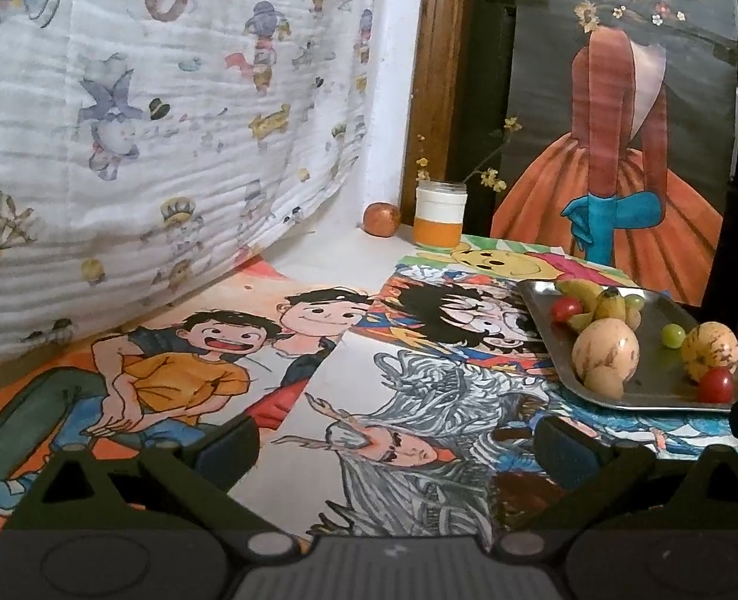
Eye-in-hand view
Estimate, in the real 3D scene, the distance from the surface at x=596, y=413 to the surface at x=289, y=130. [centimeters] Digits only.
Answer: 36.9
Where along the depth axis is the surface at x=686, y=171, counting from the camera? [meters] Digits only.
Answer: 0.790
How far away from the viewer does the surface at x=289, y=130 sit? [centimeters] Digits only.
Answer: 40.5
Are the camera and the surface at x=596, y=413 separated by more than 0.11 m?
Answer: yep
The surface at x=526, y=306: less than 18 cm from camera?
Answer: nope
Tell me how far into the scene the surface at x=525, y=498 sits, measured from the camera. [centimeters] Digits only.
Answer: 16.1
